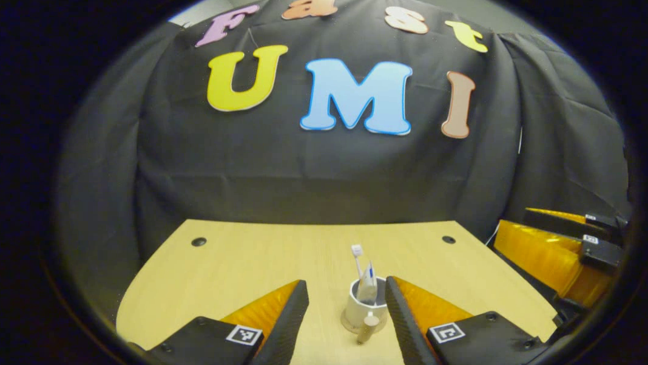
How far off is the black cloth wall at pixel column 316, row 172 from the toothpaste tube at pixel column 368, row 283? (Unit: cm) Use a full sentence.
The distance of the toothpaste tube at pixel column 368, row 283 from the black cloth wall at pixel column 316, row 172 is about 49.3 centimeters.
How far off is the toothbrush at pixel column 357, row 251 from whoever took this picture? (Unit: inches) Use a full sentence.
From the lens, the toothbrush at pixel column 357, row 251 is about 12.9 inches away.
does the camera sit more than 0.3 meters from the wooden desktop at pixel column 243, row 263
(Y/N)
Y
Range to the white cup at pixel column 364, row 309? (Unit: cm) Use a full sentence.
The depth of the white cup at pixel column 364, row 309 is 23.9 centimeters.
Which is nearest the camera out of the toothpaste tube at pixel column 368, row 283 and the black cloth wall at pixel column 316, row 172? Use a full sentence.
Comparing the toothpaste tube at pixel column 368, row 283 with the black cloth wall at pixel column 316, row 172, the nearer to the camera is the toothpaste tube.
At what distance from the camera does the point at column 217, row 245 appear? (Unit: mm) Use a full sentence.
The distance between the lens and the point at column 217, row 245 is 549 millimeters.
